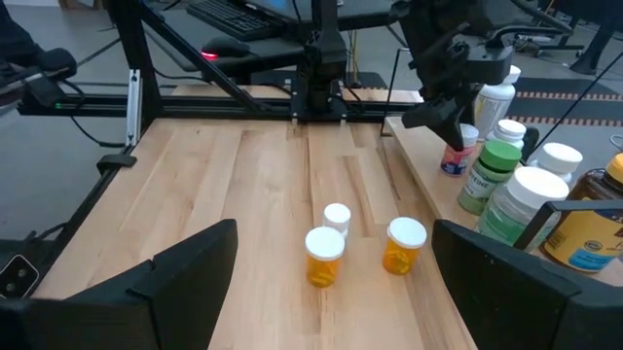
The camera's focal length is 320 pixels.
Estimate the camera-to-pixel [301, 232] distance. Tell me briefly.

Estimated at 45.9 cm.

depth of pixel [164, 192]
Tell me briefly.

Roughly 51.0 cm.

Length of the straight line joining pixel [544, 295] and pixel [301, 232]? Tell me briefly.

My estimate is 40.4 cm.

